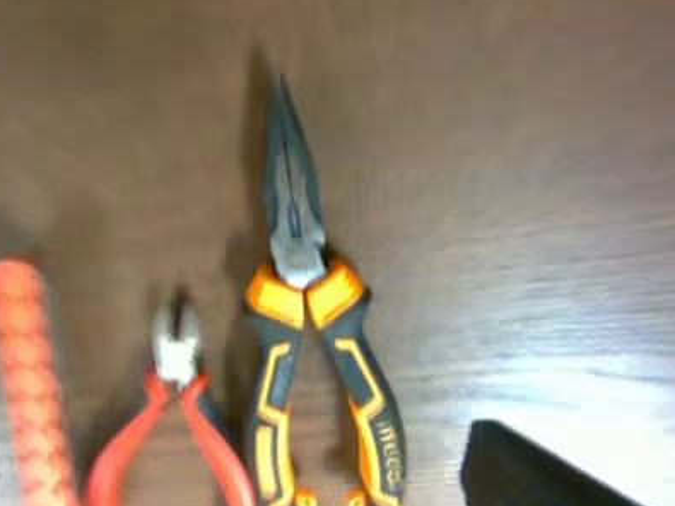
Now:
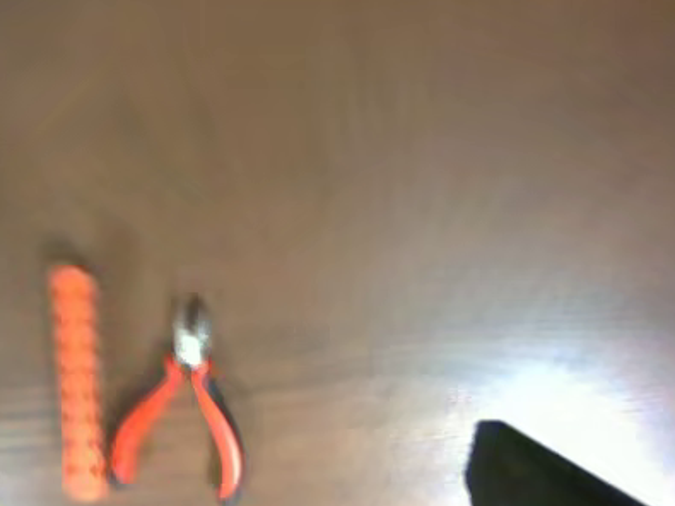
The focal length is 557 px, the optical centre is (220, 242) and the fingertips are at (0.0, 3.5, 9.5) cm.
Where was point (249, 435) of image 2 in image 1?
[261, 469]
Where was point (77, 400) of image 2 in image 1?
[34, 435]
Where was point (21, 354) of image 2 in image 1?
out of view
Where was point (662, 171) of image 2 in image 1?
out of view
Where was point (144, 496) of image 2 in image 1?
out of view
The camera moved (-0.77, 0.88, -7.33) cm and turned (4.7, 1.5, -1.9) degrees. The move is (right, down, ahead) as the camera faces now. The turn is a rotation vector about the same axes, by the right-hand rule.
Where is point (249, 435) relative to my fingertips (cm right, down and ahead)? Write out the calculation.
Match in image 1: (261, 469)
Lens distortion: small
Corrected for the turn = (261, 469) rotated by (-4.7, -1.5, 1.9) degrees = (239, 525)
Parallax in y = 525 - 435 = 90 px
Pixels from centre = 525 - 242 = 283 px
Depth = (focal length × move down - pixels from centre × move ahead) / parallax = (557 × 0.88 - 283 × (-7.33)) / 90 = (490.16 - (-2074.39)) / 90 = 2564.55 / 90 = 28.5 cm
Right of the camera = (x - centre x) × depth / focal length = (249 - 220) × 28.5 / 557 = 1.5 cm
Down from the camera = (y - centre y) × depth / focal length = (435 - 242) × 28.5 / 557 = 9.9 cm
From the fingertips = (right, down, depth) - fingertips = (1.5, 9.9, 28.5) - (0.0, 3.5, 9.5) = (1.5, 6.4, 19.0) cm
Is that point where the fingertips would close? no
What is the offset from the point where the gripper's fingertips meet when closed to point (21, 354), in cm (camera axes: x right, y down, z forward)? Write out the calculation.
Match in image 1: out of view, so can't triangulate
Depth by eye ≈ 29.0 cm
Right of the camera = (x - centre x) × depth / focal length = (21 - 220) × 29.0 / 557 = -10.4 cm
Down from the camera = (y - centre y) × depth / focal length = (354 - 242) × 29.0 / 557 = 5.8 cm
From the fingertips = (right, down, depth) - fingertips = (-10.4, 5.8, 29.0) - (0.0, 3.5, 9.5) = (-10.4, 2.3, 19.5) cm
Is that point where the fingertips would close? no
